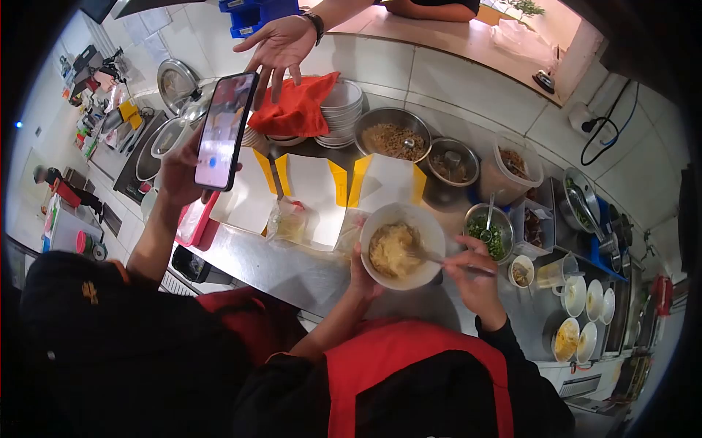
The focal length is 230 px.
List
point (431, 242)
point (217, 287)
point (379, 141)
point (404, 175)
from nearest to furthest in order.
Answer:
point (431, 242) < point (404, 175) < point (379, 141) < point (217, 287)

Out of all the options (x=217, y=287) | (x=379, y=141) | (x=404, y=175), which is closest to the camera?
(x=404, y=175)

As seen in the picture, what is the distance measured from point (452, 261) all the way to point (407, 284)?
0.306ft

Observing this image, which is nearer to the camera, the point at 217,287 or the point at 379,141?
the point at 379,141

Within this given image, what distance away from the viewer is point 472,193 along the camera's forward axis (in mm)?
614

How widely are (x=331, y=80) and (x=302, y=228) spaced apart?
1.436ft

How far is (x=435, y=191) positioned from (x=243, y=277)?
631 millimetres

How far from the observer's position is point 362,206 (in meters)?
0.568

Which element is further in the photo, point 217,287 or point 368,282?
point 217,287

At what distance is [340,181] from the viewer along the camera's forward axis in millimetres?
502

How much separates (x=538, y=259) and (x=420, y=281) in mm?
531

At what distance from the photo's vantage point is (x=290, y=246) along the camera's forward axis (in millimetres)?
594

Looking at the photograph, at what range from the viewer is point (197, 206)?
0.628 metres

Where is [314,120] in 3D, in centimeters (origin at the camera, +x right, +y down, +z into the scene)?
(-10.4, -27.1, 55.5)

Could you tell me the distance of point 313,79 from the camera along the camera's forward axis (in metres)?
0.621

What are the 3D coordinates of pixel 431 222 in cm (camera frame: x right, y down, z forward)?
(14.1, 0.2, 39.0)

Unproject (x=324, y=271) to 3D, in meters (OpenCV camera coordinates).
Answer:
(-0.076, 0.132, 0.575)

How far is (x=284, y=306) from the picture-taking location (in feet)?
2.600

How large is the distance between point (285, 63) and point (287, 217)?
1.206ft

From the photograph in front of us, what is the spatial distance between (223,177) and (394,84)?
57.0cm

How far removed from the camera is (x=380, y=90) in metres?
0.596

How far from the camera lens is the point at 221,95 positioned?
240 millimetres

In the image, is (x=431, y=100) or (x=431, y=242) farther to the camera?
(x=431, y=100)
